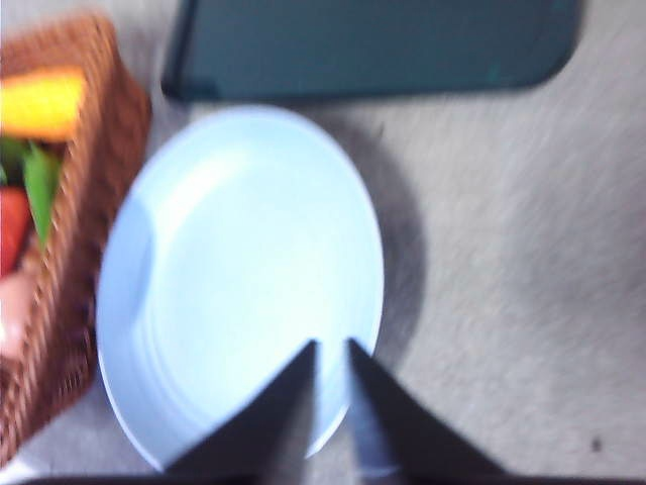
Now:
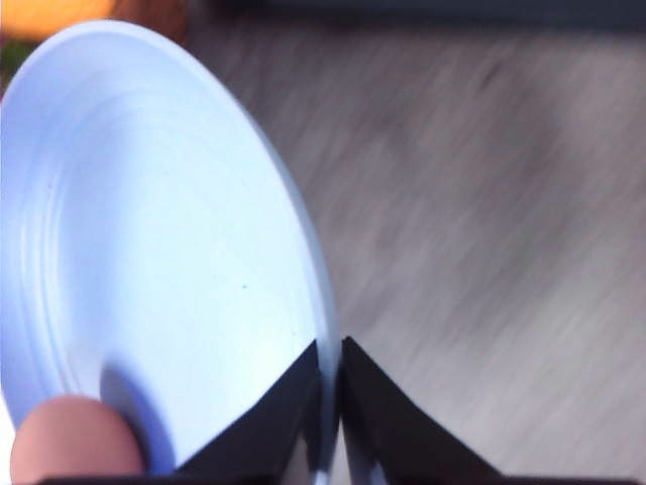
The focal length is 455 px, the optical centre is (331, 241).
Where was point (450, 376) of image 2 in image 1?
hidden
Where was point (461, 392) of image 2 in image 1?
hidden
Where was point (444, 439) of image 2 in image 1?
on the gripper
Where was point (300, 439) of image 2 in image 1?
on the gripper
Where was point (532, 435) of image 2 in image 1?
hidden
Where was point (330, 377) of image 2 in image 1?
on the gripper
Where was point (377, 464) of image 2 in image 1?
on the gripper
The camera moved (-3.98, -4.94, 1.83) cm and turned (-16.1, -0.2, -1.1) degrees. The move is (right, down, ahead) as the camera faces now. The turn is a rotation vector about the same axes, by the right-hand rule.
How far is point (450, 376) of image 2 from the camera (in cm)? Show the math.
In image 1: hidden, so can't triangulate
Depth ≈ 20.9 cm
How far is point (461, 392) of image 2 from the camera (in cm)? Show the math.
In image 1: hidden, so can't triangulate
Depth ≈ 20.7 cm
